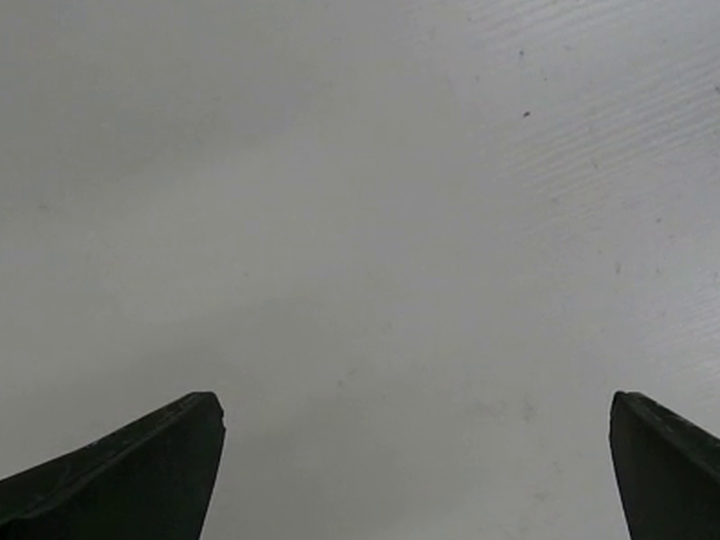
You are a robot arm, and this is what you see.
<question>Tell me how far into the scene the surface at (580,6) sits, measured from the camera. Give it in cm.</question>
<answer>31.2</answer>
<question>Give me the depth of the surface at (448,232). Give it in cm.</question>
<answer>33.6</answer>
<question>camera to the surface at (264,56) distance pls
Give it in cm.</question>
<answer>33.0</answer>
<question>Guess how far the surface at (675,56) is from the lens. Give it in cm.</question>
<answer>31.2</answer>
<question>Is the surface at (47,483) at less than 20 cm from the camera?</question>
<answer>Yes.</answer>
